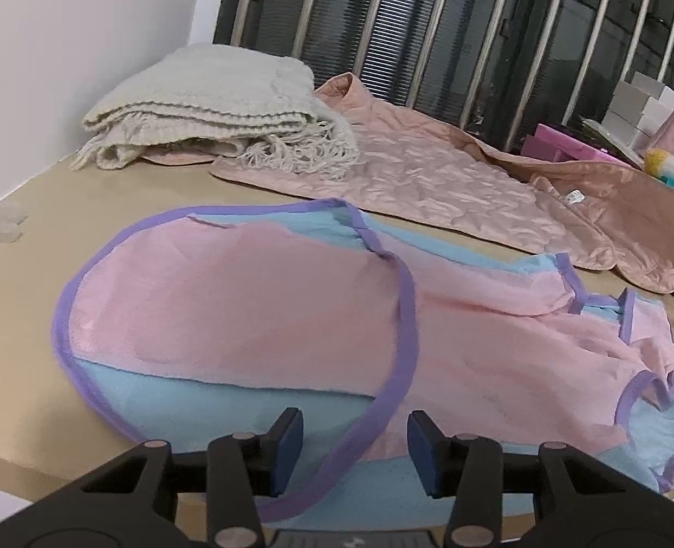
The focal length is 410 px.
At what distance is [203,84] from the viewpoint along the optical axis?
0.45 meters

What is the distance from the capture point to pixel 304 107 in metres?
0.45

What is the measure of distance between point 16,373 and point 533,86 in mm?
1048

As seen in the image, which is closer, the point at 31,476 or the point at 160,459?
the point at 160,459

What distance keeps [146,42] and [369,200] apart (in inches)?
20.89

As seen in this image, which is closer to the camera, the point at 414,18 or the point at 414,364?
the point at 414,364

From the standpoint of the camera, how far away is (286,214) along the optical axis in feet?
1.13

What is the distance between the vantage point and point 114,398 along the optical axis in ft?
0.53

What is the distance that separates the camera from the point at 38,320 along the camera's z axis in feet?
0.63

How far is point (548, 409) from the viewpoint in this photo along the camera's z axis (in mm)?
201

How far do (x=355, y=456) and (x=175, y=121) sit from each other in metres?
0.42

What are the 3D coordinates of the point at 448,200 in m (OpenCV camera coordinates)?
(0.138, -0.094, 0.492)

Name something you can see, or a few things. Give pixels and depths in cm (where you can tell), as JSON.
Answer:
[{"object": "purple binding", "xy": [400, 354], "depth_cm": 22.2}, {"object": "tan worktop", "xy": [20, 300], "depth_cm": 20.2}, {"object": "quilted pink jacket", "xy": [438, 191]}, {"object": "folded cream blanket", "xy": [211, 99], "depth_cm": 43.2}]

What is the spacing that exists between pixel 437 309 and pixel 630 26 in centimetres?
112.7

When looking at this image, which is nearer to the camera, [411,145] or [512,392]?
[512,392]

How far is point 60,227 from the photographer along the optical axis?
28.4cm

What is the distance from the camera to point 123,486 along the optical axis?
0.235ft

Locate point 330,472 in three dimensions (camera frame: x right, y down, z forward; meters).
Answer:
(-0.003, 0.081, 0.153)
